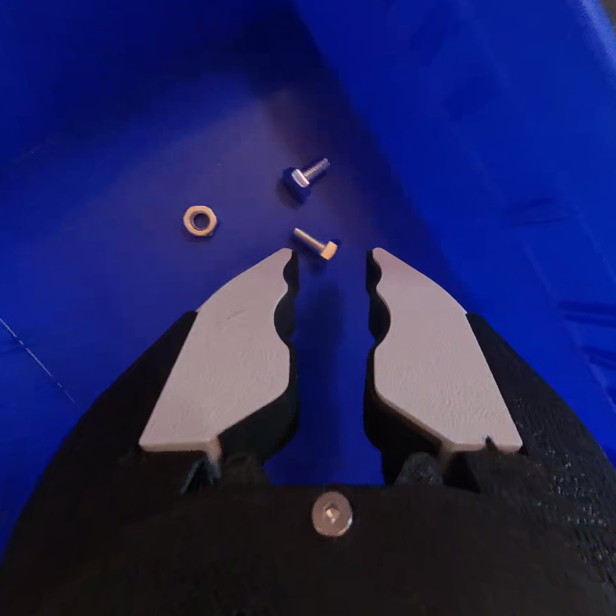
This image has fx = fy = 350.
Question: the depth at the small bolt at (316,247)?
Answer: It's 6.2 inches away.

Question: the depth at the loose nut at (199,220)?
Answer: It's 6.3 inches away.

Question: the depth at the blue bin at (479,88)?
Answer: It's 4.0 inches away.

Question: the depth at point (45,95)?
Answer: It's 5.0 inches away.

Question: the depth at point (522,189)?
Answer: It's 4.5 inches away.

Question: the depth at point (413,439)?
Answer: It's 2.7 inches away.

